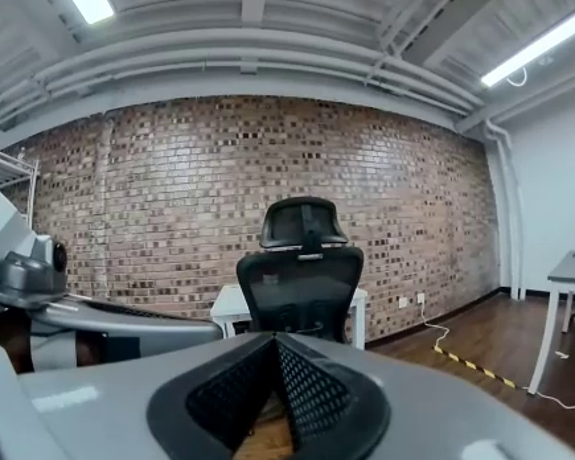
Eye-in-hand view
depth margin pixel (398, 243) over pixel (224, 106): 0.25 meters.
far object pixel (459, 254) vs pixel (176, 107): Pixel (459, 254).
pixel (364, 151) depth estimate: 1.77 meters.
lens-to-pixel (369, 259) distance: 1.69 meters.
camera range to pixel (369, 185): 1.75 meters.
Euclidean distance pixel (398, 243) to pixel (369, 185): 0.61 meters.
